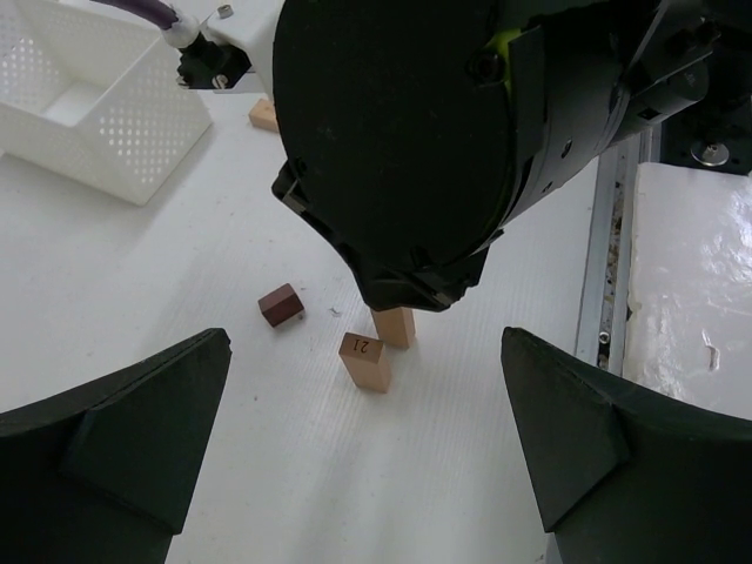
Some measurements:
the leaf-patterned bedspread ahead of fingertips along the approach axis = not in the image
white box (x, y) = x=116, y=129
